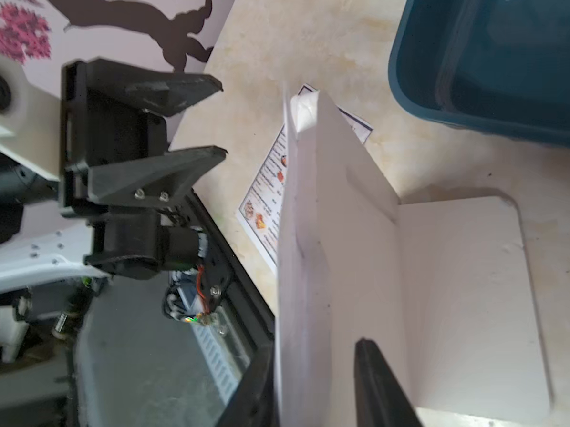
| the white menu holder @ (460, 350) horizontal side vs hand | Right. |
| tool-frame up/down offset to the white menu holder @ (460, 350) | Down: 0.14 m. |
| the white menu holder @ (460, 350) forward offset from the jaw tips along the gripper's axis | 0.11 m. |
